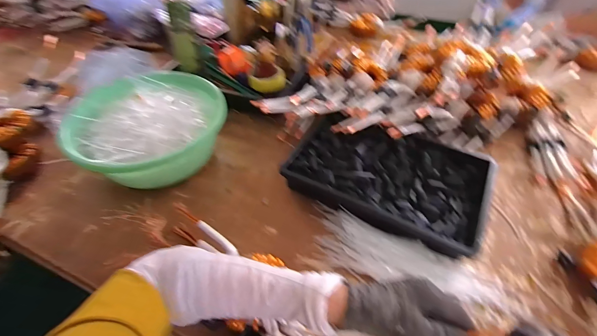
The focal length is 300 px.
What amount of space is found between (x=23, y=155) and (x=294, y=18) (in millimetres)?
734

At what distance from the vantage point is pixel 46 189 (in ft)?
2.091

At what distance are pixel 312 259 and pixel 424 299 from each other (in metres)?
0.255

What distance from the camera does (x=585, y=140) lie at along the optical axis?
701 millimetres

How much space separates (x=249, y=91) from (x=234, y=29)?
0.963 feet

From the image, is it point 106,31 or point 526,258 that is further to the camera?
point 106,31

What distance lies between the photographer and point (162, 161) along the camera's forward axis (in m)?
0.546

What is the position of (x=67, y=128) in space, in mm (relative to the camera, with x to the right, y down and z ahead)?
(-436, -74, 562)

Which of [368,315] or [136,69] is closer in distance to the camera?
[368,315]

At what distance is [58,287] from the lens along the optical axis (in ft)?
2.147

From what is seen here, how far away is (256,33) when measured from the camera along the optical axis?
1.103m

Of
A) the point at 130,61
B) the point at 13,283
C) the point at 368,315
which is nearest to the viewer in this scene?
the point at 368,315

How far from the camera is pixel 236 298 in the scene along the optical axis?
30.7cm

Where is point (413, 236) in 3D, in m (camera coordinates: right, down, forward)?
(0.202, 0.121, 0.522)

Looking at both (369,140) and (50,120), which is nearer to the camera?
(369,140)

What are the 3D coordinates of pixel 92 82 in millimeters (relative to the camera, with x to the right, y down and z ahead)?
(-438, -182, 633)

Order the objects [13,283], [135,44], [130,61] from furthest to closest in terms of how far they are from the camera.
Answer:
[135,44]
[130,61]
[13,283]

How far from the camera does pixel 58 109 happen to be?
0.769 meters

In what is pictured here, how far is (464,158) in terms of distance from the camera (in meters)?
0.603

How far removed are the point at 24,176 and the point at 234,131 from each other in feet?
1.455

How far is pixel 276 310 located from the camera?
31.2 centimetres

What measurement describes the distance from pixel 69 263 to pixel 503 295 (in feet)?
2.390

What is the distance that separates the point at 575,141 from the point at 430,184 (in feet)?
1.377
